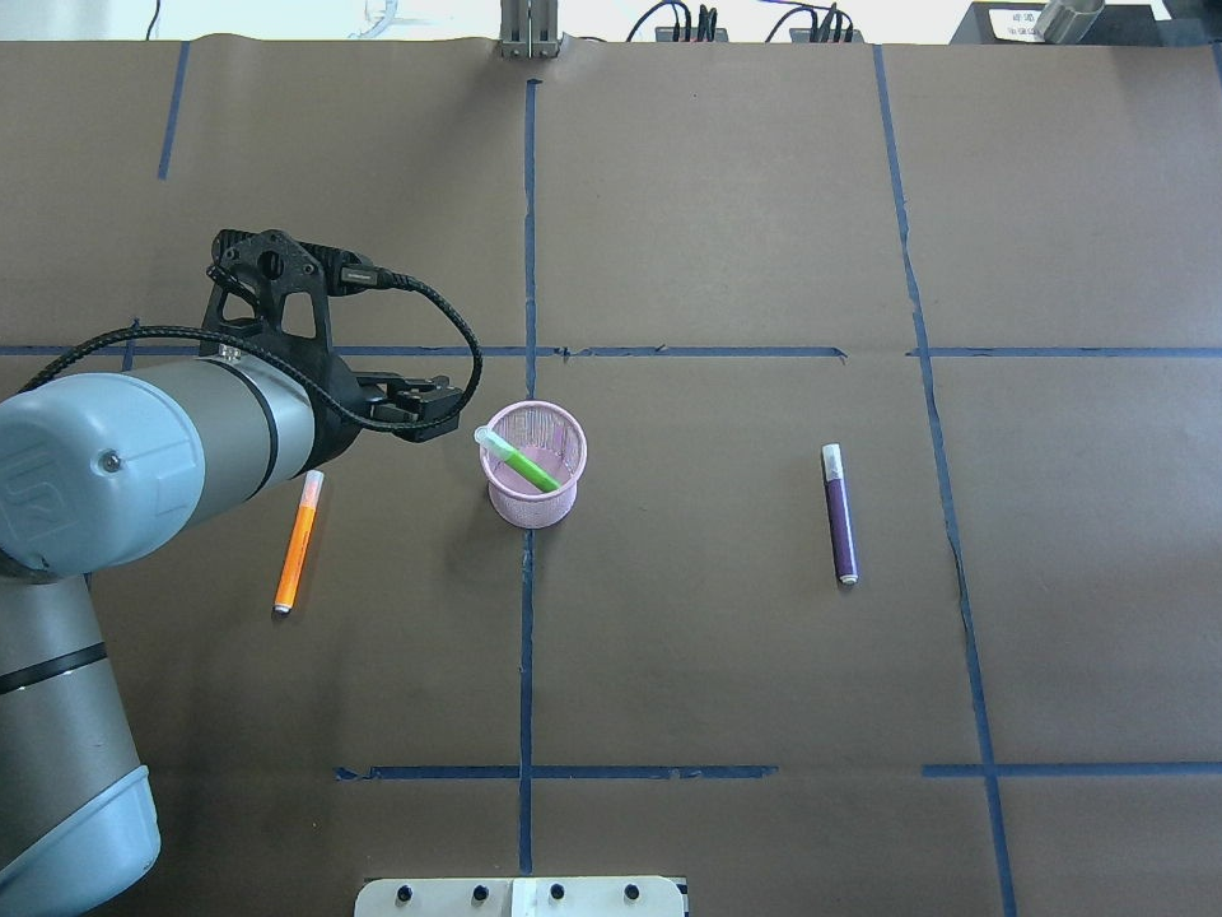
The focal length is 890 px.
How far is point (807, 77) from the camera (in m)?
1.024
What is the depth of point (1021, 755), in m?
0.765
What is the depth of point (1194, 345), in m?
0.902
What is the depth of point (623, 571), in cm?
81.8
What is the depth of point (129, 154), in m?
0.978
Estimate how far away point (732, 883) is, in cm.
72.9
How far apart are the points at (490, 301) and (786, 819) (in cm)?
55.9
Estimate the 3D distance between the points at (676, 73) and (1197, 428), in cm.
65.8
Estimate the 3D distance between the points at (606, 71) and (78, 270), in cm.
61.8
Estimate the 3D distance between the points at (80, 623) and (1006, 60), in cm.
111.1
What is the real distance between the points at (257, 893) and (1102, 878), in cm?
69.3
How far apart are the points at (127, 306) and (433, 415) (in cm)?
51.7
